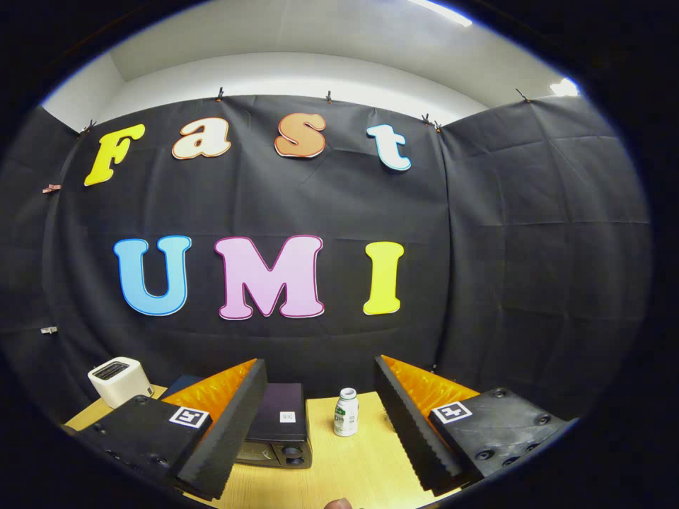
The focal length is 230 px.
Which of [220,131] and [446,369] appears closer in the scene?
[220,131]

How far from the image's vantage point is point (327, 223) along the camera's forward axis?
0.827m

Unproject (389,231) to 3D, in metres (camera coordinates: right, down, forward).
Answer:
(0.198, -0.105, 0.899)

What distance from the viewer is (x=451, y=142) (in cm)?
100.8

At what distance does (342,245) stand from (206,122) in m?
0.839

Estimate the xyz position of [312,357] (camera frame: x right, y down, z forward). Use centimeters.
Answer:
(-9.3, 42.9, 76.2)

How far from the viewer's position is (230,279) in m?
0.709

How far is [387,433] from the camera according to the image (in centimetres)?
42.9

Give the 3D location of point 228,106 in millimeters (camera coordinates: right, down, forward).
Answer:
(-469, -767, 732)

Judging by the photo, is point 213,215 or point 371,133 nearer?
point 213,215

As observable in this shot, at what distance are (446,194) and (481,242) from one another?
0.329 metres

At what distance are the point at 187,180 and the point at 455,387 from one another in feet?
3.087

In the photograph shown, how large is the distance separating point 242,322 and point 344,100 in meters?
1.272

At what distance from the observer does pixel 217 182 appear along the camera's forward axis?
0.718 metres

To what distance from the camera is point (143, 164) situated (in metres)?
0.613

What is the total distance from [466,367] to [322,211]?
3.234 feet

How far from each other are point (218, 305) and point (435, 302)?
2.853 ft

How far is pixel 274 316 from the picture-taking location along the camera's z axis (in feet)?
2.435

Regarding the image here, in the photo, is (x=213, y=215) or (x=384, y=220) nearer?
(x=213, y=215)

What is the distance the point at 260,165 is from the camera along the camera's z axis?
0.766 metres

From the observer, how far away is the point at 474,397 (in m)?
0.066
